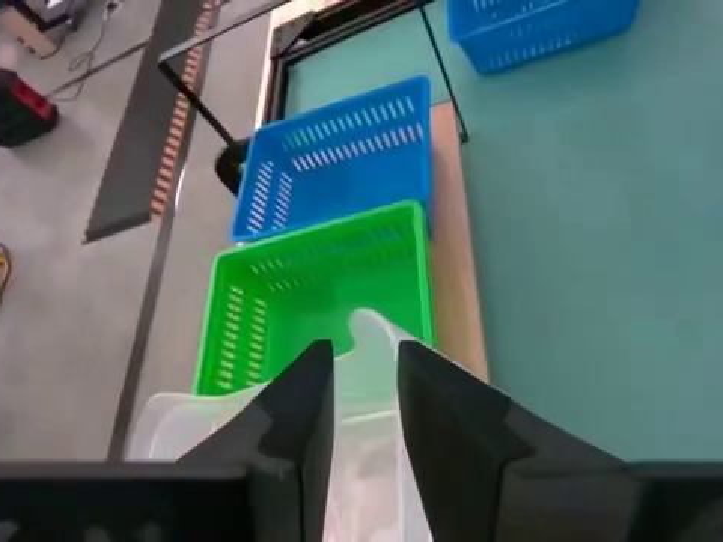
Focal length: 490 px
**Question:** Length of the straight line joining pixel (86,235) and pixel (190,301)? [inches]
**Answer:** Looks like 34.3 in.

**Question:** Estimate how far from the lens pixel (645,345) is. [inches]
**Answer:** Around 12.5 in.

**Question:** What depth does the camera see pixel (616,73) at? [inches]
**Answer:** 16.3 in, roughly.

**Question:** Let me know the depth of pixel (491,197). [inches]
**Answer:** 16.1 in.

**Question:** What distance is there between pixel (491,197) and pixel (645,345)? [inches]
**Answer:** Around 6.2 in, point to point.

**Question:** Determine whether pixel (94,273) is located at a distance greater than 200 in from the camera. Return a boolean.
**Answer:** False

